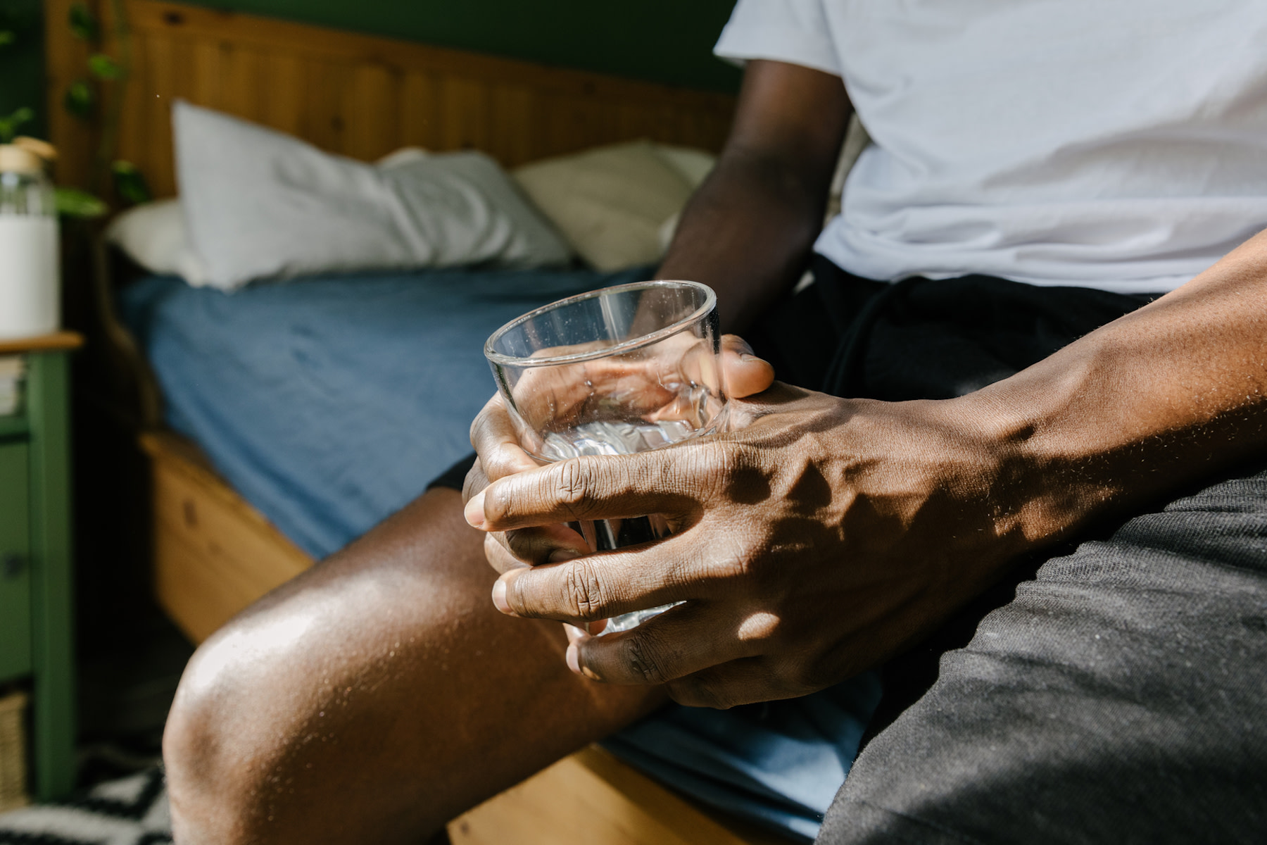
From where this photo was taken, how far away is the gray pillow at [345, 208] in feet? Around 5.4ft.
